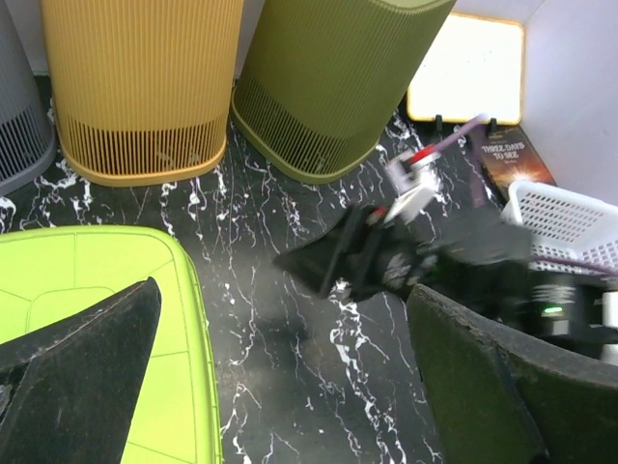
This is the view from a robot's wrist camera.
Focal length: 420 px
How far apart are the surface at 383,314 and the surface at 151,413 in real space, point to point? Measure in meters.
About 0.353 m.

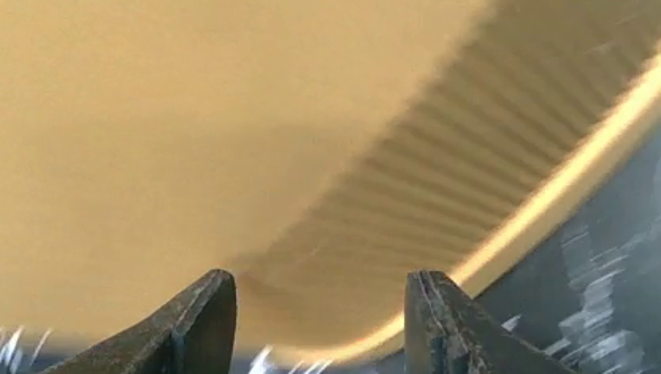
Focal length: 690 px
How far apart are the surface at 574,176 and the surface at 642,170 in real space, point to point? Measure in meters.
About 0.021 m.

